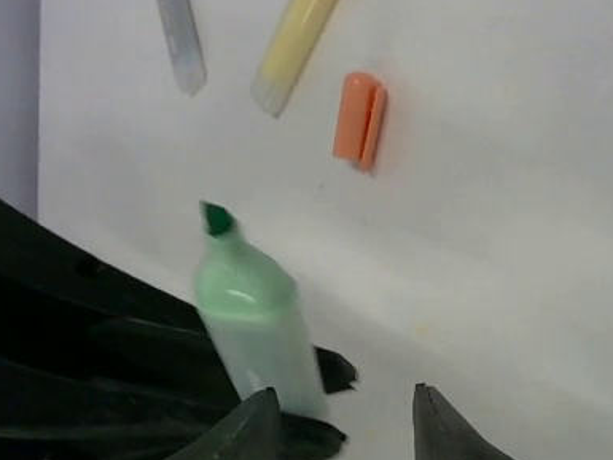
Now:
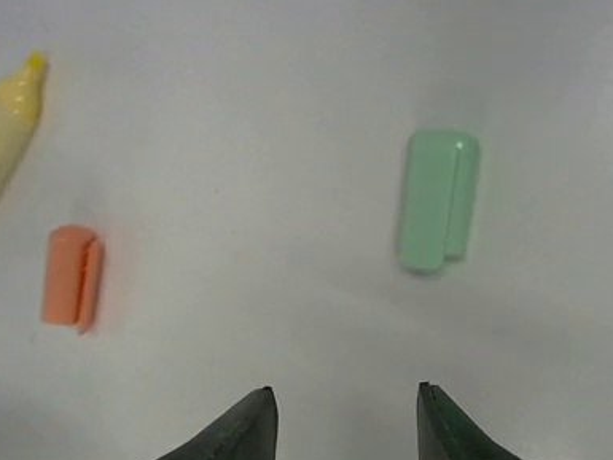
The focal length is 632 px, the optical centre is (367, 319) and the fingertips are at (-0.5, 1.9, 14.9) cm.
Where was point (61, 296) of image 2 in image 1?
[350, 133]
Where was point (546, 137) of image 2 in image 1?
out of view
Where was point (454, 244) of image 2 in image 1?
out of view
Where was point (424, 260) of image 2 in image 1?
out of view
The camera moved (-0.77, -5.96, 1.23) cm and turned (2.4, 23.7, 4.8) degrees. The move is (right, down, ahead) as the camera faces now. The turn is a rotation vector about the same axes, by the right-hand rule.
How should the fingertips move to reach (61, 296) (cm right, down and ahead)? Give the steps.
Match in image 1: (350, 133)
Lens distortion: small
With the camera's turn undone = (350, 133) rotated by (-2.4, -23.7, -4.8) degrees = (54, 157)
Disparity in y = 157 - 296 = -139 px
Pixels from centre = 157 - 319 = -162 px
Depth = (focal length * move down - pixels from centre * move ahead) / disparity = (632 * (-5.96) - (-162) * 1.23) / (-139) = (-3766.72 - (-199.26)) / (-139) = -3567.46 / (-139) = 25.7 cm
Right of the camera: about -12.6 cm
Down from the camera: about -0.9 cm
From the fingertips = (right, down, depth) - fingertips = (-12.6, -0.9, 25.7) - (-0.5, 1.9, 14.9) = (-12.1, -2.8, 10.8) cm
Would closing now pinch that exact spot? no
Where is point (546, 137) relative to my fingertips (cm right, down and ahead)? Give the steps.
Match in image 1: out of view, so can't triangulate
Estimated depth: about 19.9 cm
Right of the camera = (x - centre x) * depth / focal length = (546 - 367) * 19.9 / 632 = 5.6 cm
Down from the camera = (y - centre y) * depth / focal length = (137 - 319) * 19.9 / 632 = -5.7 cm
From the fingertips = (right, down, depth) - fingertips = (5.6, -5.7, 19.9) - (-0.5, 1.9, 14.9) = (6.1, -7.6, 5.0) cm
Would closing now pinch that exact spot? no
